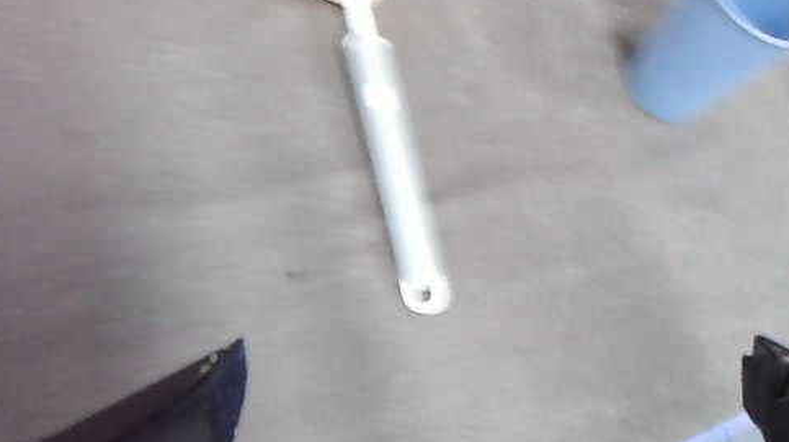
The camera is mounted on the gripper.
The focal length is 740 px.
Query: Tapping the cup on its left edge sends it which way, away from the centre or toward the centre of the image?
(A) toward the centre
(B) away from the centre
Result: (B) away from the centre
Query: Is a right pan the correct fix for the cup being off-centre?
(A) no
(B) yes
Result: (B) yes
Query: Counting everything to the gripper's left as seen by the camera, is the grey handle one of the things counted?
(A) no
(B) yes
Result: (B) yes
